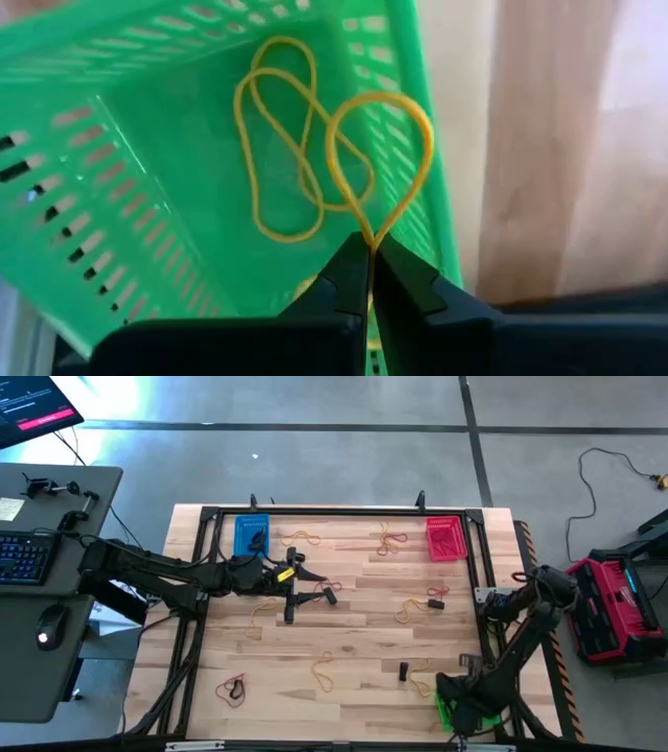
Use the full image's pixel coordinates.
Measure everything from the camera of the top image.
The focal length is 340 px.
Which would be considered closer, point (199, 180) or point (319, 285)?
point (319, 285)

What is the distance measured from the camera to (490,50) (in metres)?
0.121

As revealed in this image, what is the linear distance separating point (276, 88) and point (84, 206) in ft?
0.247

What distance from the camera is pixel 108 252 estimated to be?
119 millimetres

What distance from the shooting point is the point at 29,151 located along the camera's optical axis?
96 millimetres

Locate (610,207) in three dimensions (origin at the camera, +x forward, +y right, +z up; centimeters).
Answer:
(15.6, 12.5, -0.9)

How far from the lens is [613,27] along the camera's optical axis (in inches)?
4.71

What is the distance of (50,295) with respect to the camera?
0.329ft

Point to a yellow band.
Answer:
(381, 157)

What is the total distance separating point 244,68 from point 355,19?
1.68 inches

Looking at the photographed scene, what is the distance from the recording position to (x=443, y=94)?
0.128 meters

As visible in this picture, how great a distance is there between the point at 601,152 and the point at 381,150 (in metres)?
0.097

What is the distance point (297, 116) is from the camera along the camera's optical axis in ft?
0.414

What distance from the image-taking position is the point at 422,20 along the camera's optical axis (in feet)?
0.379

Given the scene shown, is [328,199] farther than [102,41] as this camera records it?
Yes

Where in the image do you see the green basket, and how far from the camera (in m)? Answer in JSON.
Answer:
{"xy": [124, 188], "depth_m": 0.126}

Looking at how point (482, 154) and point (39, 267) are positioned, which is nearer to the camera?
point (39, 267)

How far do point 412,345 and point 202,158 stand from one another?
0.342ft

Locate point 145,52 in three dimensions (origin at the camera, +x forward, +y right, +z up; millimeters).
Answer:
(99, -57, 39)
